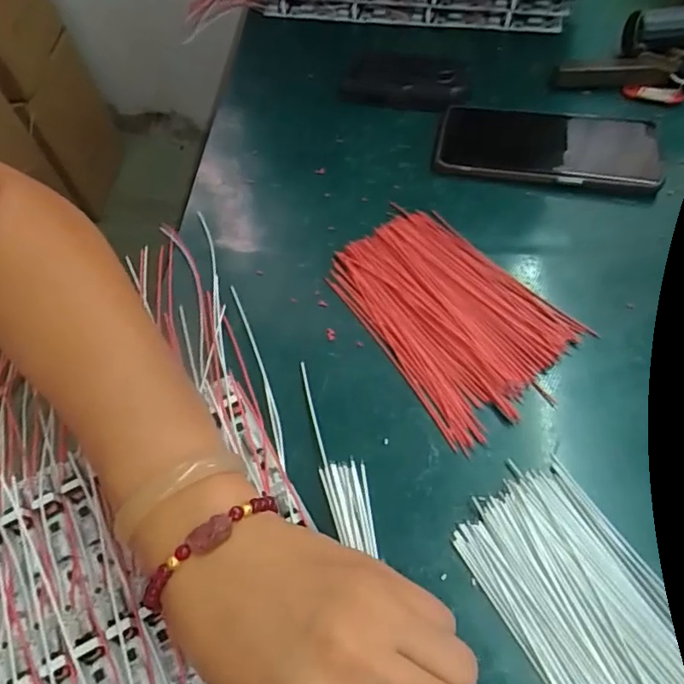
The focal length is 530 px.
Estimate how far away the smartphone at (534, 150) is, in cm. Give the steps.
Edges: (435, 141), (661, 160)
True size across the line of sight ≈ 17.4 cm
Apparent size = √((661 - 435)² + (160 - 141)²) = 227 px
Distance = focal length × true size / apparent size = 530 × 17.4 / 227 = 40.6 cm
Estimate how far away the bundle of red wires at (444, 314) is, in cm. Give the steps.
Edges: (398, 206), (543, 394)
True size across the line of sight ≈ 15.1 cm
Apparent size = √((543 - 398)² + (394 - 206)²) = 237 px
Distance = focal length × true size / apparent size = 530 × 15.1 / 237 = 33.8 cm
